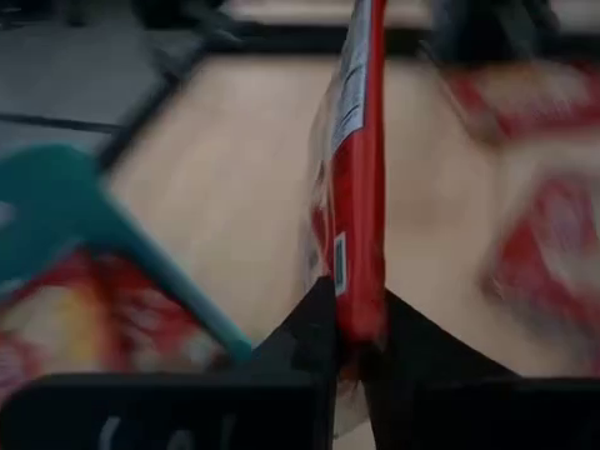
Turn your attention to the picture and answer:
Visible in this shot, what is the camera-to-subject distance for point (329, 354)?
0.066m

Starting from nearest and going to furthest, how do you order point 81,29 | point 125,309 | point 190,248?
point 125,309, point 190,248, point 81,29

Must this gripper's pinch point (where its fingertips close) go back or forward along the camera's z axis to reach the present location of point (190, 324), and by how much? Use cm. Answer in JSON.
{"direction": "forward", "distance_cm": 14.9}

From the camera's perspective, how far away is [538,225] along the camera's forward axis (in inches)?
11.65

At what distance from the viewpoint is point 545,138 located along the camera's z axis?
1.181ft

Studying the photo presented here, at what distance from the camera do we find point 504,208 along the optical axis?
31.9 cm

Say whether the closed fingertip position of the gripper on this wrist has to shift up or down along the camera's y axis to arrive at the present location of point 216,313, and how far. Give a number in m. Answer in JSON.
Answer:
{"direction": "down", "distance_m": 0.027}

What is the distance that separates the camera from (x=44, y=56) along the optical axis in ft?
8.882

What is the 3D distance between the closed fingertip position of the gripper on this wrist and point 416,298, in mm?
188

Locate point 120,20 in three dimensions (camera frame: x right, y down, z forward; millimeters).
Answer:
(-1262, -1442, 2892)

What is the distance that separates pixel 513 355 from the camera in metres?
0.245

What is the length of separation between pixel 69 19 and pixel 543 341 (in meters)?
3.691

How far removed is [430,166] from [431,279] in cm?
11.9

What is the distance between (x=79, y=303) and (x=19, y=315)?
4.6 centimetres

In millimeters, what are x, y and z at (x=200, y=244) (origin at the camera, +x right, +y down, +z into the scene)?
(-83, 16, 342)

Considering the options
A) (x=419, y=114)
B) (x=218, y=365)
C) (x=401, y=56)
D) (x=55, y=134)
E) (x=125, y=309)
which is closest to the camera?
(x=218, y=365)

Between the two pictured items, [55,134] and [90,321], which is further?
[55,134]

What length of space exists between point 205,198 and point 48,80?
2.693 metres

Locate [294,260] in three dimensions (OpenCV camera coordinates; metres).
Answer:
(-0.004, 0.028, 0.318)

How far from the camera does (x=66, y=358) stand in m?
0.233

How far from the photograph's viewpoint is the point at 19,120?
223.9 cm

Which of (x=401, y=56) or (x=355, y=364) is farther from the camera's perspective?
(x=401, y=56)

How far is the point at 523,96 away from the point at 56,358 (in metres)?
0.439

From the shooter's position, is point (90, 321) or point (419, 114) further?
point (419, 114)

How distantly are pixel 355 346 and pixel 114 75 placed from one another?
271.6cm

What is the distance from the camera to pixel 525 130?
0.368m

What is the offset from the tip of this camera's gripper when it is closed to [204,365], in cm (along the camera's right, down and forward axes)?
(-7.0, 6.3, 13.0)
